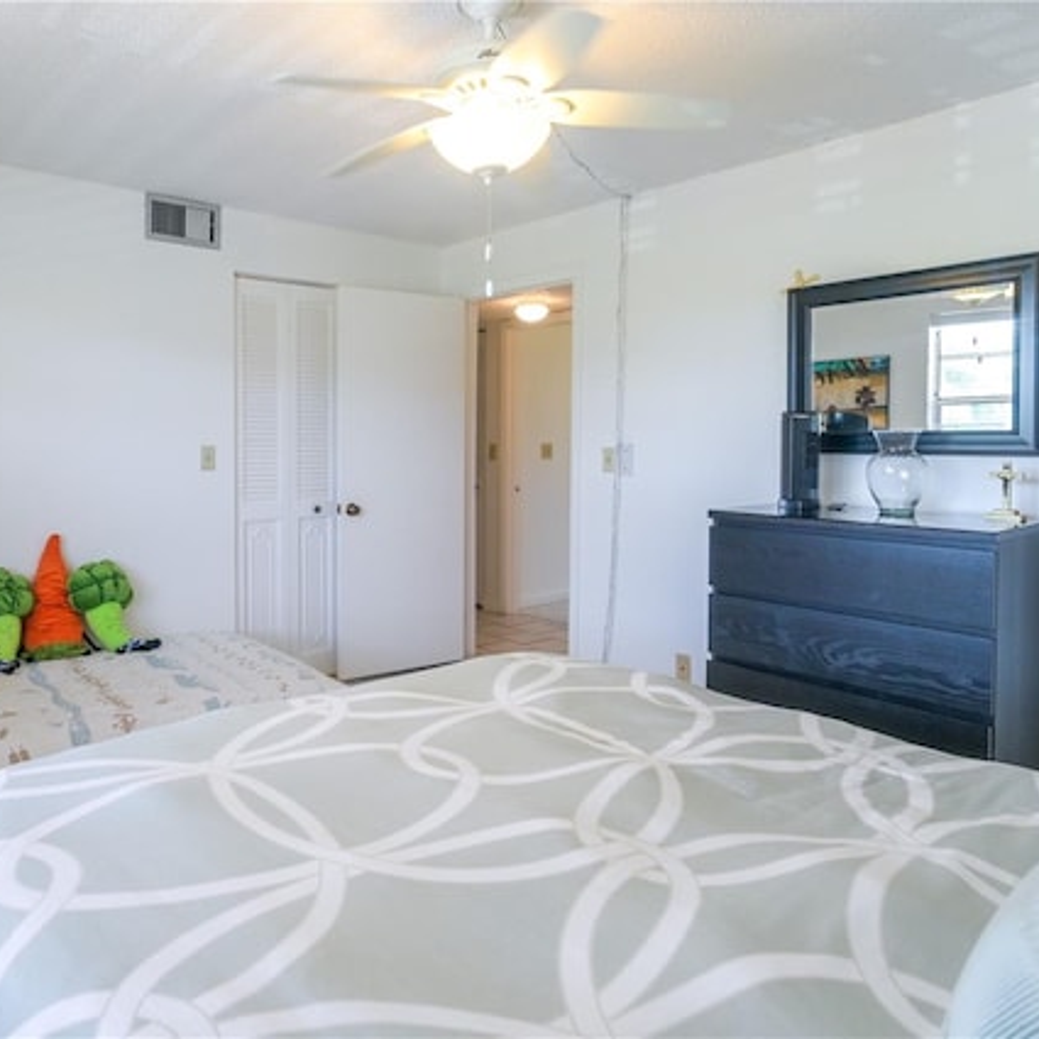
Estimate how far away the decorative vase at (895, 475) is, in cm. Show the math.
Edges: (895, 430), (895, 519)
True size ~ 27.6 cm
Apparent size = 519 - 430 = 89 px
Focal length ~ 850 px
Depth = focal length * true size / apparent size = 850 * 27.6 / 89 = 263.6 cm
